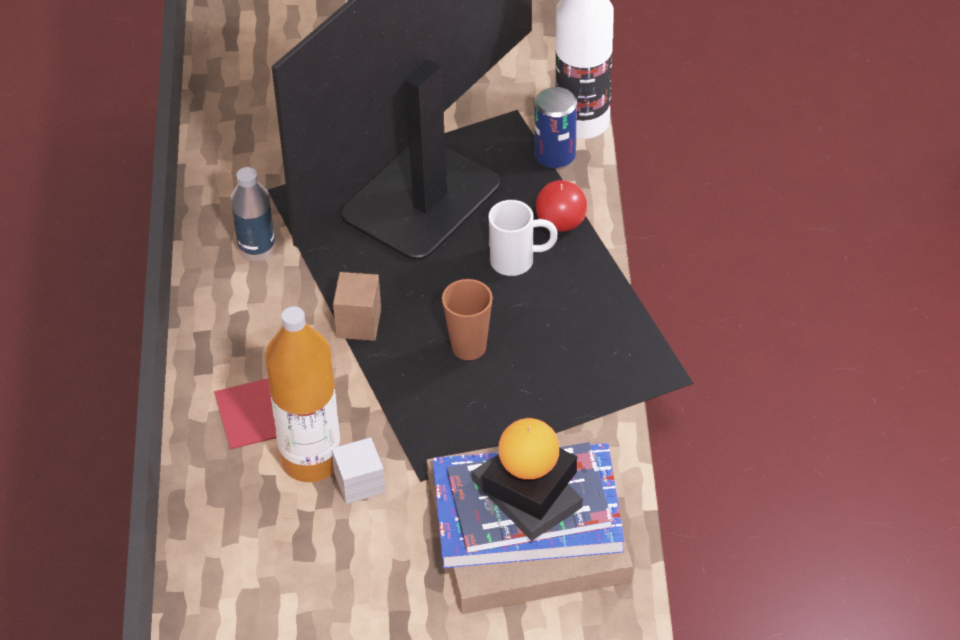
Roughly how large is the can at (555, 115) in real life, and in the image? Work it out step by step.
Actual size ≈ 13.0 cm
Opposite edges: (555, 87), (555, 167)
Size in pixels = 167 - 87 = 80 px
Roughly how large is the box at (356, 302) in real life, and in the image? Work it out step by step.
Actual size ≈ 9.7 cm
Opposite edges: (354, 338), (359, 273)
Size in pixels = √((359 - 354)² + (338 - 273)²) = 65 px
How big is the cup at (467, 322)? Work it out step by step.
Actual size ≈ 11.9 cm
Opposite edges: (467, 279), (467, 359)
Size in pixels = 359 - 279 = 80 px
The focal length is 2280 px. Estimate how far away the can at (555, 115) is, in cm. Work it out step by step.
Depth = focal length · actual size / size in pixels = 2280 · 13.0 / 80 = 370.5 cm
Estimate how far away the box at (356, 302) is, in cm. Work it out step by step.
Depth = focal length · actual size / size in pixels = 2280 · 9.7 / 65 = 340.2 cm
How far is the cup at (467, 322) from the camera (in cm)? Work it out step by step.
Depth = focal length · actual size / size in pixels = 2280 · 11.9 / 80 = 339.1 cm
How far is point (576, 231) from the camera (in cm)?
352.3
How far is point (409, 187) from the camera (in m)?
3.58
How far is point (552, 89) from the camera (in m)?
3.55
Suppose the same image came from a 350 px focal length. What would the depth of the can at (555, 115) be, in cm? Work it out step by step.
Depth = focal length · actual size / size in pixels = 350 · 13.0 / 80 = 56.9 cm
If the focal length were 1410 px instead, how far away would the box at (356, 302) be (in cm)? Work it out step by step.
Depth = focal length · actual size / size in pixels = 1410 · 9.7 / 65 = 210.4 cm
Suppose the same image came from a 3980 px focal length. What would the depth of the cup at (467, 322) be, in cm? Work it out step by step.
Depth = focal length · actual size / size in pixels = 3980 · 11.9 / 80 = 592.0 cm
